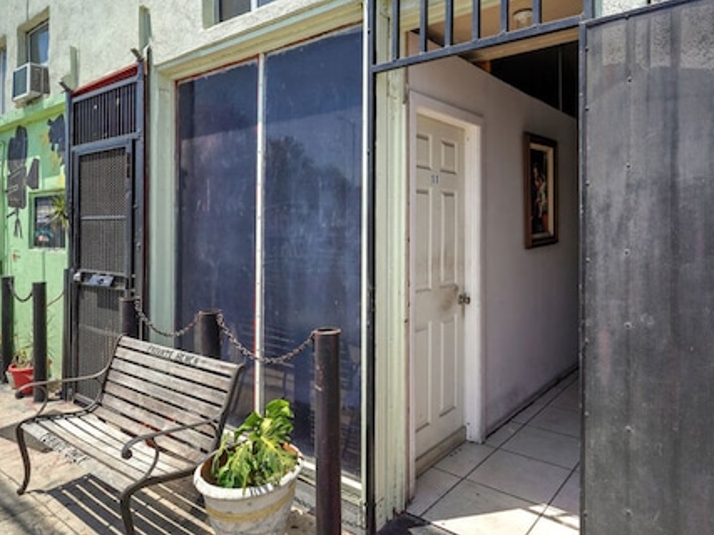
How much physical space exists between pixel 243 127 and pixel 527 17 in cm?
210

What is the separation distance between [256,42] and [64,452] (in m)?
2.81

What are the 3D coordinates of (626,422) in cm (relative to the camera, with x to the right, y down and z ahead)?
(99, 57, 181)

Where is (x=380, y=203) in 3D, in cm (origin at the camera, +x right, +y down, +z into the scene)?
(13, -36, 273)

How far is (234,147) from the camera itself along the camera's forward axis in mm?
3638

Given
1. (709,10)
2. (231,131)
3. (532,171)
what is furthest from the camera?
(532,171)

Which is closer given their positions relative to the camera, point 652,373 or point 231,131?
point 652,373

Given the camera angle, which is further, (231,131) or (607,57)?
(231,131)

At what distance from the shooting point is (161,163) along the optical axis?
409 centimetres

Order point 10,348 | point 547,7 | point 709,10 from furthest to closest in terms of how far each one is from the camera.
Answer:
point 10,348 → point 547,7 → point 709,10

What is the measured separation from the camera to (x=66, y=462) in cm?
371

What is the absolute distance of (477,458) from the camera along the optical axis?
366cm

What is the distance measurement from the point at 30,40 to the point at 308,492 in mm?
6146

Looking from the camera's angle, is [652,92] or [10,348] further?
[10,348]

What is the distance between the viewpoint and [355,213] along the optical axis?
2910 mm

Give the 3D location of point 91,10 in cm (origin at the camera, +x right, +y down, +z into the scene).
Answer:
(-250, -242, 463)

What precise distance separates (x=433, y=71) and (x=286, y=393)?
236cm

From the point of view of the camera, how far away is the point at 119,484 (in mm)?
2574

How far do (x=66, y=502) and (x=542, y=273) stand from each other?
431 cm

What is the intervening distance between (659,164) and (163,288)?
3.66 meters

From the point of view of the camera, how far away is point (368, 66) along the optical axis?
2622mm

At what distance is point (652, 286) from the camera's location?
1744mm

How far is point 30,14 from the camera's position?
5540 mm
